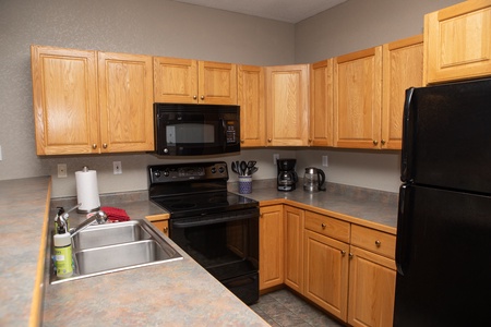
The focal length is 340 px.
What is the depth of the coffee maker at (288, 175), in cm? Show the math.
Endpoints: (287, 158), (287, 191)
Real size ~ 32.0 cm
Apparent size = 191 - 158 = 33 px
Distance from the camera = focal length * real size / apparent size = 340 * 32.0 / 33 = 329.7 cm
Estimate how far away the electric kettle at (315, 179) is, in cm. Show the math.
Endpoints: (313, 166), (313, 192)
Real size ~ 24.3 cm
Apparent size = 192 - 166 = 26 px
Distance from the camera = focal length * real size / apparent size = 340 * 24.3 / 26 = 317.8 cm
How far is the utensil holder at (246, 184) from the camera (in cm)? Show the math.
Endpoints: (245, 175), (245, 194)
Real size ~ 17.3 cm
Apparent size = 194 - 175 = 19 px
Distance from the camera = focal length * real size / apparent size = 340 * 17.3 / 19 = 309.6 cm
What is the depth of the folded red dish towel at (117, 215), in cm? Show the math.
Endpoints: (100, 207), (130, 219)
Real size ~ 20.3 cm
Apparent size = sqrt((130 - 100)**2 + (219 - 207)**2) = 32 px
Distance from the camera = focal length * real size / apparent size = 340 * 20.3 / 32 = 215.7 cm
